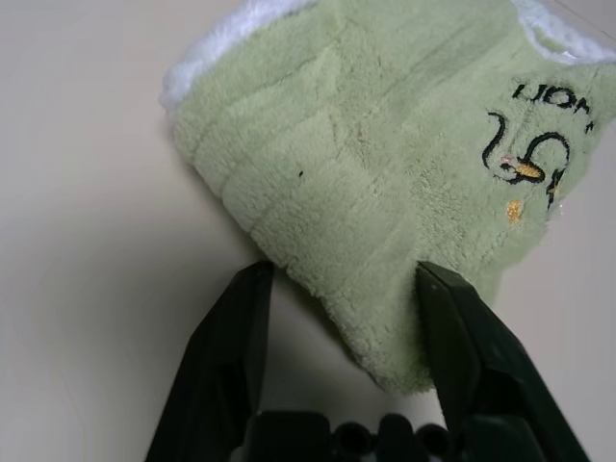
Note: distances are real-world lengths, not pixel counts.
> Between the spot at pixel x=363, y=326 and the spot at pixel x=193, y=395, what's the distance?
about 5.2 cm
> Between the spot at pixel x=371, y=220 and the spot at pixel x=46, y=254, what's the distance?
about 9.9 cm
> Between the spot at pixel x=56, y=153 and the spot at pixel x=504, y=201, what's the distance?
about 15.3 cm
